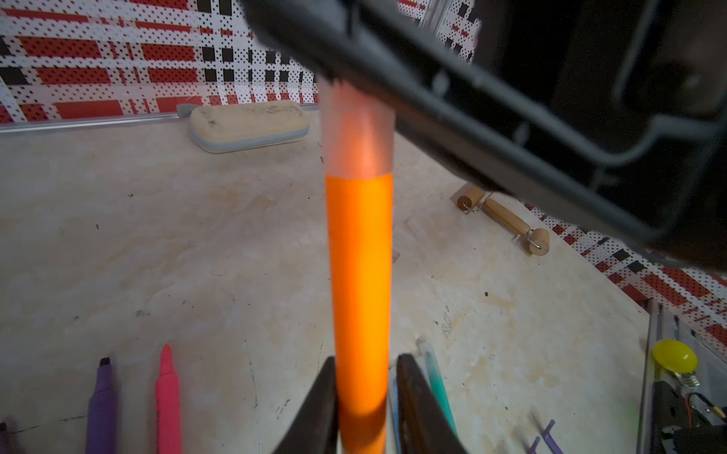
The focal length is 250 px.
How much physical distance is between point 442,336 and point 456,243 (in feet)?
0.528

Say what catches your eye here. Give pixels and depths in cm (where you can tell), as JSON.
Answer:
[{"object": "wooden roller", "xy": [505, 218], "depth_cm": 49.2}, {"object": "orange pen", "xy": [359, 275]}]

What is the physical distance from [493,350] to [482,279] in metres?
0.104

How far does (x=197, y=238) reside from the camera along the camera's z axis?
29.4 centimetres

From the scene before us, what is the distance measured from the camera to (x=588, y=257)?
0.566 meters

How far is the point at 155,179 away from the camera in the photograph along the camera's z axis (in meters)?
0.324

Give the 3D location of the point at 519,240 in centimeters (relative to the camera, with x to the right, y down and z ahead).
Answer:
(29.3, 2.8, 49.2)

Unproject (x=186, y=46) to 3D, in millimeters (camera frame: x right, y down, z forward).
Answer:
(-289, -267, 407)

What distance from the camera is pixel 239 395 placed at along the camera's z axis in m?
0.219

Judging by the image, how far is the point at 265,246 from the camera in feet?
1.032

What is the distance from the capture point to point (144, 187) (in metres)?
0.313

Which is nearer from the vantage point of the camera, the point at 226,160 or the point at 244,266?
the point at 244,266

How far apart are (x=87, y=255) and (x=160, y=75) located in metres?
0.308

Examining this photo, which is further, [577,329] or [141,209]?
[577,329]

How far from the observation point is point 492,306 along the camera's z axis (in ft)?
1.215

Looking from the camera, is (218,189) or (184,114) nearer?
(218,189)

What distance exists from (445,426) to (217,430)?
222mm

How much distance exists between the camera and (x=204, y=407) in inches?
8.16
